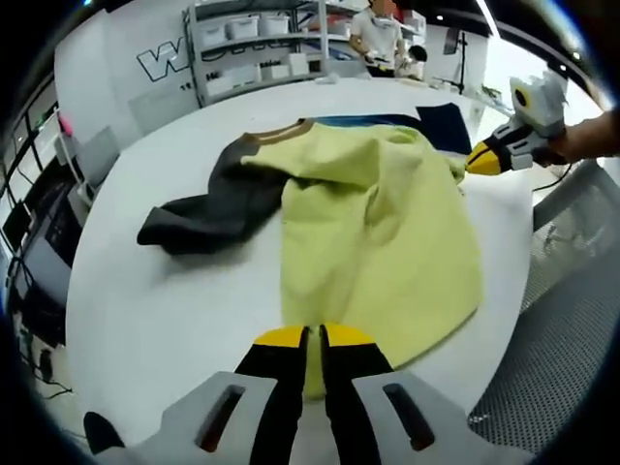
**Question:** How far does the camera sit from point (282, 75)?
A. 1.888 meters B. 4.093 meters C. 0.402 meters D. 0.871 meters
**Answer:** A

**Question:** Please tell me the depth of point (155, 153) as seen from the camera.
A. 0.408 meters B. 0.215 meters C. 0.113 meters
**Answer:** A

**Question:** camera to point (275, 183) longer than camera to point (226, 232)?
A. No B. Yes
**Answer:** B

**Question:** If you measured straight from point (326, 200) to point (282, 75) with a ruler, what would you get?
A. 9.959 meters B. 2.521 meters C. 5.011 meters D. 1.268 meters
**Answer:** B

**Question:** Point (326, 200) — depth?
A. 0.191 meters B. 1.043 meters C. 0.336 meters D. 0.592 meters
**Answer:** A

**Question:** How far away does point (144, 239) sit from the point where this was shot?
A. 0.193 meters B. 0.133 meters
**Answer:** B

